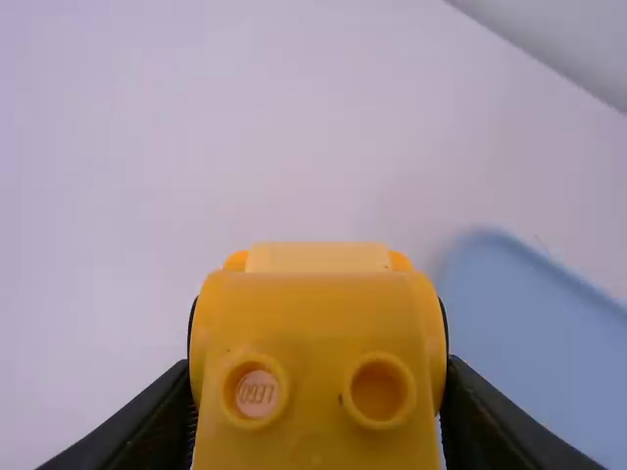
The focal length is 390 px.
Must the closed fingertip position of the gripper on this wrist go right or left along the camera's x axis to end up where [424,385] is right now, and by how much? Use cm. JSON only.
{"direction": "right", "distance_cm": 1.9}

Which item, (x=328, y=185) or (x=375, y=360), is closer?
(x=375, y=360)

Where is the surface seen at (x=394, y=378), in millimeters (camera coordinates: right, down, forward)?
(14, 24, 68)

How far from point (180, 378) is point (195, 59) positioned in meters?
0.231

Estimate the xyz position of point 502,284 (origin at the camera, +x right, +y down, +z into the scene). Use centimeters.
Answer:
(11.9, 2.8, 24.2)

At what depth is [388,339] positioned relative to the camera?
0.070 metres

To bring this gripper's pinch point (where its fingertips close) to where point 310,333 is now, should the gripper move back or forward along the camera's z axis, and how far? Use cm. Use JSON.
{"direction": "back", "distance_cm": 2.5}

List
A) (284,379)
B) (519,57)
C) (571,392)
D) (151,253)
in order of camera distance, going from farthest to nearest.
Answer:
(519,57)
(571,392)
(151,253)
(284,379)

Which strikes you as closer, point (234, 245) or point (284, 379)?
point (284, 379)

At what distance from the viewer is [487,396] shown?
7.1cm

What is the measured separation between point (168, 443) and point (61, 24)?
0.892 ft

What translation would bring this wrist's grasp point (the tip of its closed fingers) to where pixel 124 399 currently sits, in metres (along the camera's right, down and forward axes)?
(-0.093, 0.042, 0.089)

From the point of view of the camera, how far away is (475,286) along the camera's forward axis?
0.780 feet

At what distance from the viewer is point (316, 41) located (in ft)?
0.912

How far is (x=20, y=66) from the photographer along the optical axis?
225 millimetres

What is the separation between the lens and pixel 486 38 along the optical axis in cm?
31.8

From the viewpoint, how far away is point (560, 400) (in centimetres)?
22.7

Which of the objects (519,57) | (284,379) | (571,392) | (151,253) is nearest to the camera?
(284,379)

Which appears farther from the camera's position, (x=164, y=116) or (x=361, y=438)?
(x=164, y=116)

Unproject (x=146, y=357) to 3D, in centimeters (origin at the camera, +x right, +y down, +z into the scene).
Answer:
(-8.4, 5.9, 19.2)

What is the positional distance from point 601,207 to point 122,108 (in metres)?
0.340

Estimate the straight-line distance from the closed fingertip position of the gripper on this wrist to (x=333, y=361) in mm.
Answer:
30

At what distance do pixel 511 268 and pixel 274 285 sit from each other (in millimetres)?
217

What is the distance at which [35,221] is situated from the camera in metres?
0.200

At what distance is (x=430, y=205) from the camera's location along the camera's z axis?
0.254 m

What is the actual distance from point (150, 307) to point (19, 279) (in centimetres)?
6.5

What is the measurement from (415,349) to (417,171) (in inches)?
8.16
